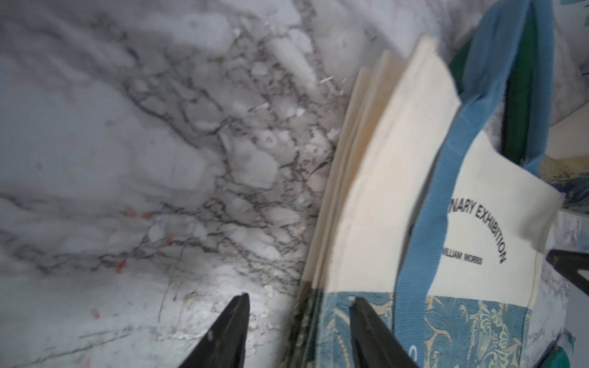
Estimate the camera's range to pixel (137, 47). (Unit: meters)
0.097 meters

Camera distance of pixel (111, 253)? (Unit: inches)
3.8 inches

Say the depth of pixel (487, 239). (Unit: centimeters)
20.3 centimeters

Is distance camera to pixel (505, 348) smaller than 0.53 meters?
yes

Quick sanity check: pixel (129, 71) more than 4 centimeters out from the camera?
yes

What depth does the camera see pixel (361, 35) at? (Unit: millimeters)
155 millimeters

